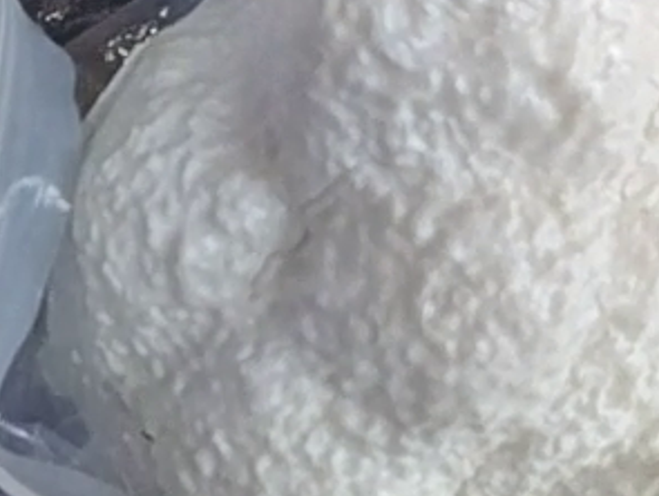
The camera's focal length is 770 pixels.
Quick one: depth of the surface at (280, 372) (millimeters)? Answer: 73 millimetres
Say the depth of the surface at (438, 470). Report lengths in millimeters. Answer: 71 millimetres
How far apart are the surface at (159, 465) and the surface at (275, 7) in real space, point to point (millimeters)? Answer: 50 millimetres
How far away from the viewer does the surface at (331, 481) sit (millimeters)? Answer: 71 millimetres
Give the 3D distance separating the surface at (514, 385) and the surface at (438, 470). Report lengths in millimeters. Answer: 12 millimetres
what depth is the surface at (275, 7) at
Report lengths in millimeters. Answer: 75 millimetres
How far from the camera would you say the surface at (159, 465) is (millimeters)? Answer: 79 millimetres
